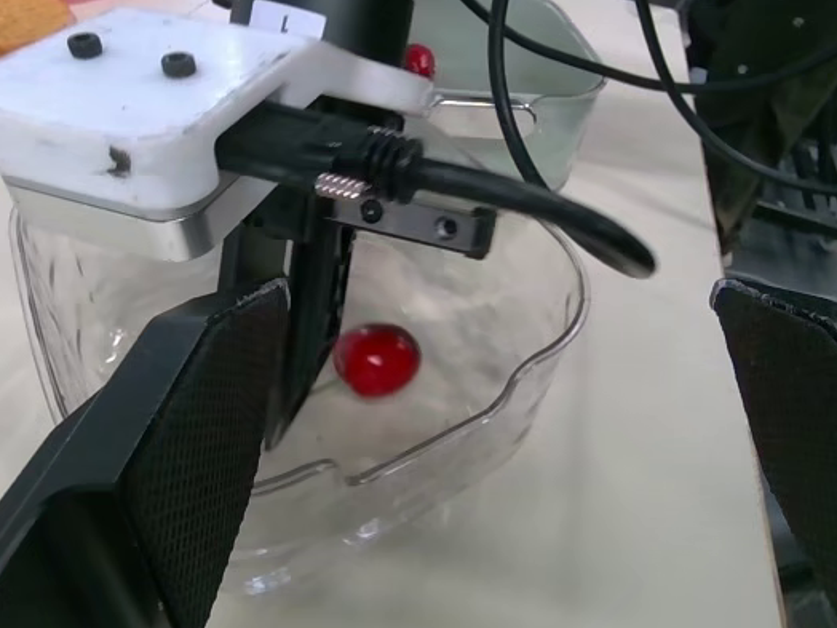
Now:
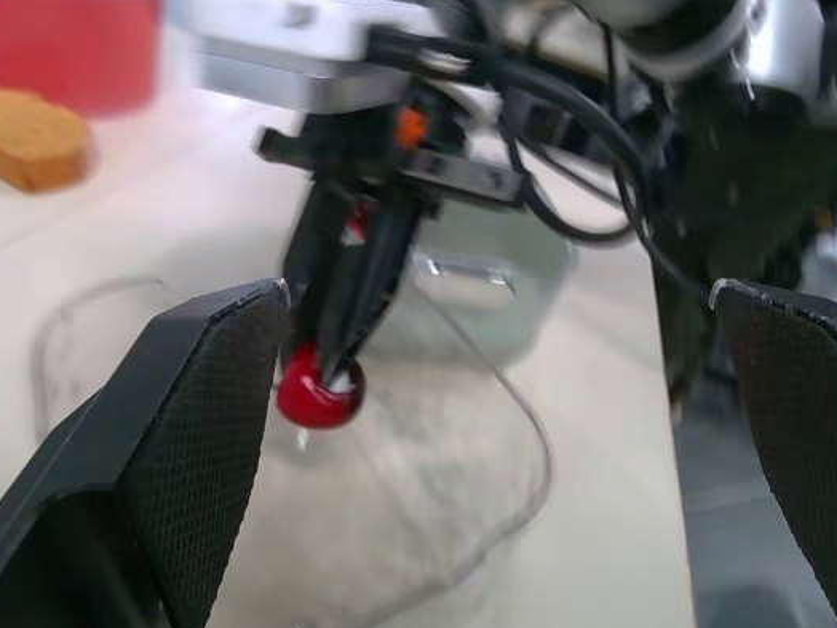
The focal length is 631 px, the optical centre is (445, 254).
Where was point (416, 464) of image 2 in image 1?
[448, 312]
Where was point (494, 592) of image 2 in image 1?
[537, 424]
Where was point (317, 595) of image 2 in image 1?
[354, 440]
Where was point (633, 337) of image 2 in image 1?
[674, 165]
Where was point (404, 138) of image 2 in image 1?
moved
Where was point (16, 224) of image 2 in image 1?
hidden
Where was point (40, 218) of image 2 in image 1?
hidden
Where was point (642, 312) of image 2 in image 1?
[684, 138]
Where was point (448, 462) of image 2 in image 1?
[481, 305]
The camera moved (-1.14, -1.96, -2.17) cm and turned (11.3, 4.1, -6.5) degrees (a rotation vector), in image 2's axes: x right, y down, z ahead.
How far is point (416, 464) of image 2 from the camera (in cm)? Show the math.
Match in image 1: (448, 312)
Lens distortion: small
Without the rotation = (448, 312) rotated by (-11.3, -4.1, 6.5) degrees = (388, 439)
Disparity in x = 388 - 416 = -28 px
Pixels from centre = 388 - 445 = -57 px
Depth = (focal length · move right - pixels from centre · move ahead) / disparity = (631 · (-1.14) - (-57) · (-2.17)) / (-28) = (-719.34 - 123.69) / (-28) = -843.03 / (-28) = 30.1 cm
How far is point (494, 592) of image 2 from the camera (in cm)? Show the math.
Match in image 1: (537, 424)
Lens distortion: small
Without the rotation = (537, 424) rotated by (-11.3, -4.1, 6.5) degrees = (468, 573)
Disparity in x = 468 - 494 = -26 px
Pixels from centre = 468 - 445 = 23 px
Depth = (focal length · move right - pixels from centre · move ahead) / disparity = (631 · (-1.14) - 23 · (-2.17)) / (-26) = (-719.34 - (-49.91)) / (-26) = -669.43 / (-26) = 25.7 cm
